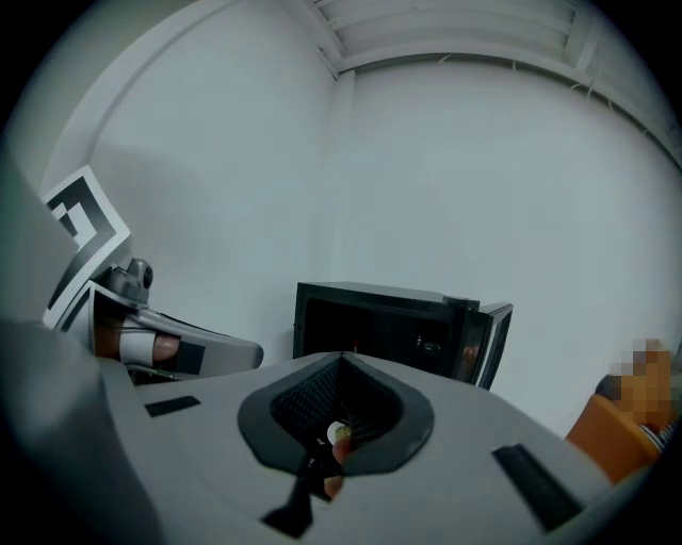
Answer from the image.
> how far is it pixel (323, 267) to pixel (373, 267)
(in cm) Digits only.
26
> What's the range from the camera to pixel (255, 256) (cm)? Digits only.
58
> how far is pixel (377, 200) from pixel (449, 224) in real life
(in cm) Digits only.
34
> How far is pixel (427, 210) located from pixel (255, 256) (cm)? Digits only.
75
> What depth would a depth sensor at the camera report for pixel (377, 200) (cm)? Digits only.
73
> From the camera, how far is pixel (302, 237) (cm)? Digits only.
80
